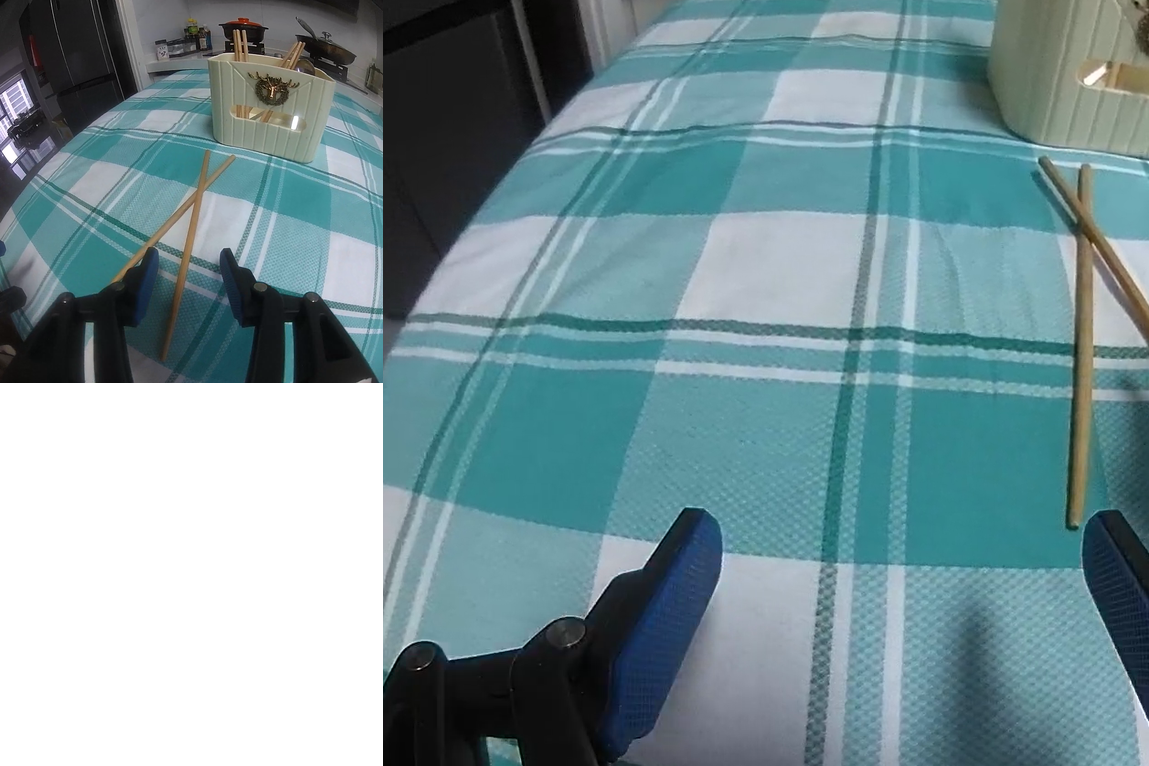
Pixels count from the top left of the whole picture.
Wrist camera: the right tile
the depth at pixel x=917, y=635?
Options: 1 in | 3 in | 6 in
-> 6 in
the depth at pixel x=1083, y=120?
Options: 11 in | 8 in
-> 11 in
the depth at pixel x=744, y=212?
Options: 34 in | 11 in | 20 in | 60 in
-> 11 in
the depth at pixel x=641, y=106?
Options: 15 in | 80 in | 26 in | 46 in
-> 15 in
